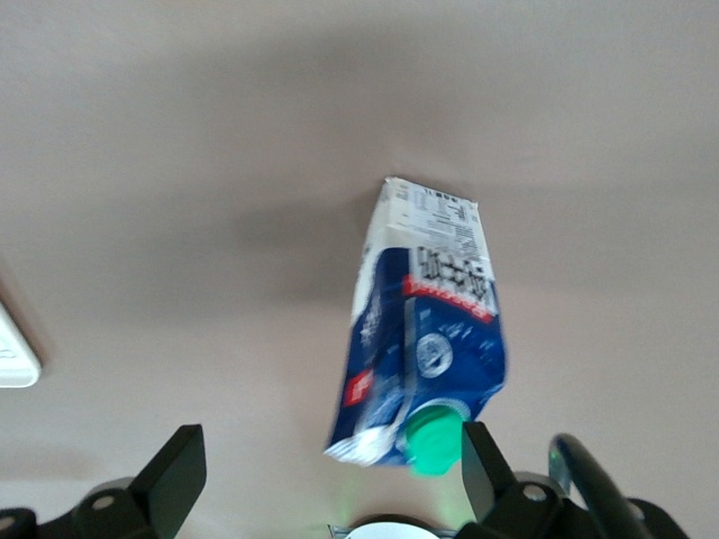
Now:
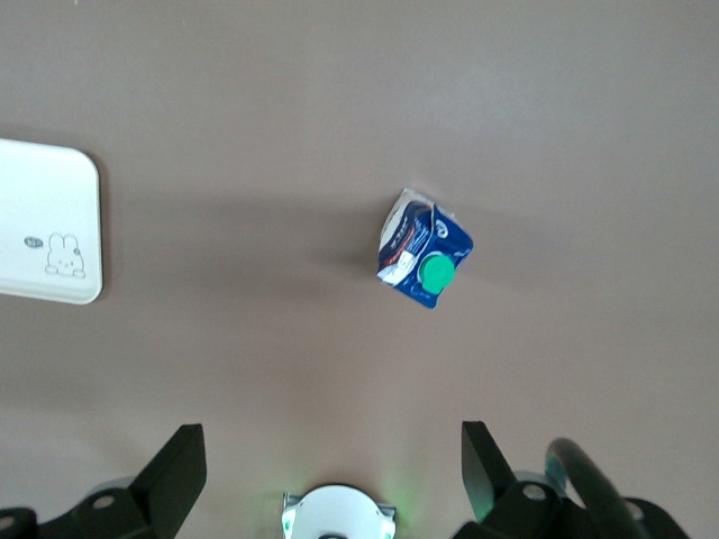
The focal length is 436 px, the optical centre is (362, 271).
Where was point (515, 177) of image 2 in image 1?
[579, 120]
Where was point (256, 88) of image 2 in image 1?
[103, 64]
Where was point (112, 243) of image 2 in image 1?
[27, 315]
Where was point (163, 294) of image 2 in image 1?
[114, 361]
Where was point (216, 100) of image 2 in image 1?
[54, 99]
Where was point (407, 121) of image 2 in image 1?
[365, 62]
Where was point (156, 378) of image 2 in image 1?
[149, 441]
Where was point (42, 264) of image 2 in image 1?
out of view
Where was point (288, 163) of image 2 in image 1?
[197, 173]
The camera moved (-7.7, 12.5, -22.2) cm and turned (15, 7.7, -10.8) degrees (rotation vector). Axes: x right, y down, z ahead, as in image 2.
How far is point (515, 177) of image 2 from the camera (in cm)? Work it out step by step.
In image 1: (579, 120)
Lens distortion: small
Corrected for the turn = (579, 120) rotated by (-15, -7.7, 10.8) degrees = (515, 277)
Shift in y = 277 − 177 = 100 px
Pixels from centre = 277 − 271 = 6 px
Depth = (focal length × move down − pixels from centre × move ahead) ÷ shift = (436 × 12.5 − 6 × (-22.2)) ÷ 100 = (5450 − (-133.2)) ÷ 100 = 5583.2 ÷ 100 = 55.8 cm
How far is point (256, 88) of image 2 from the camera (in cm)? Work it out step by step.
In image 1: (103, 64)
Lens distortion: small
Corrected for the turn = (103, 64) rotated by (-15, -7.7, 10.8) degrees = (82, 132)
Shift in x = 82 − 256 = -174 px
Pixels from centre = 82 − 362 = -280 px
Depth = (focal length × move right − pixels from centre × move ahead) ÷ shift = (436 × (-7.7) − (-280) × (-22.2)) ÷ (-174) = (-3357.2 − 6216) ÷ (-174) = -9573.2 ÷ (-174) = 55.0 cm
